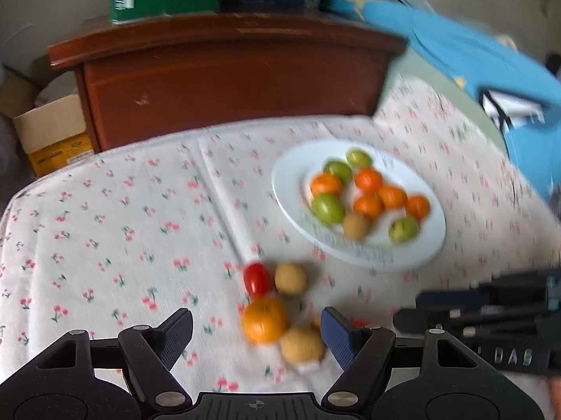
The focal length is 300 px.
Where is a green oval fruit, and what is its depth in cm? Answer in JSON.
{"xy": [339, 168], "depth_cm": 30.6}
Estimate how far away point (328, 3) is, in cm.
45.9
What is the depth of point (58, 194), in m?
0.289
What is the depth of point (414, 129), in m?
0.399
